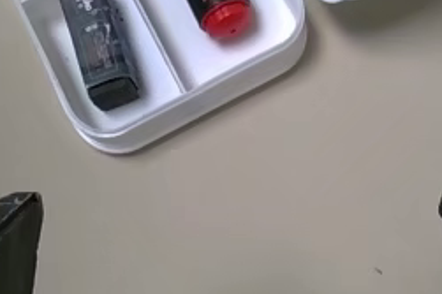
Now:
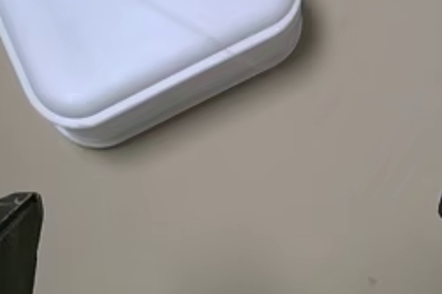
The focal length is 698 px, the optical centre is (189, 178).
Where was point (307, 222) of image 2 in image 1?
[316, 219]
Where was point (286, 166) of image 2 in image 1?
[295, 167]
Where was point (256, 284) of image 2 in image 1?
[269, 277]
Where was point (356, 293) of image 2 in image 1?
[364, 284]
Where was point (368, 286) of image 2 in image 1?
[376, 277]
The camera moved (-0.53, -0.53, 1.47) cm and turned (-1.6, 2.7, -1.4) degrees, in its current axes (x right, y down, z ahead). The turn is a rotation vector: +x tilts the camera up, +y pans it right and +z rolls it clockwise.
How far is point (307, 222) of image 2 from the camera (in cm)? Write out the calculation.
Match in image 1: (316, 219)
Lens distortion: small
With the camera's turn undone = (316, 219) rotated by (1.6, -2.7, 1.4) degrees = (281, 202)
Shift in x = 281 - 307 = -26 px
Pixels from centre = 281 - 189 = 92 px
Depth = (focal length · move right - pixels from centre · move ahead) / shift = (698 · (-0.53) - 92 · 1.47) / (-26) = (-369.94 - 135.24) / (-26) = -505.18 / (-26) = 19.4 cm
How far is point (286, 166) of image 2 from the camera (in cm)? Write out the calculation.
Match in image 1: (295, 167)
Lens distortion: small
With the camera's turn undone = (295, 167) rotated by (1.6, -2.7, 1.4) degrees = (262, 150)
Shift in x = 262 - 286 = -24 px
Pixels from centre = 262 - 189 = 73 px
Depth = (focal length · move right - pixels from centre · move ahead) / shift = (698 · (-0.53) - 73 · 1.47) / (-24) = (-369.94 - 107.31) / (-24) = -477.25 / (-24) = 19.9 cm
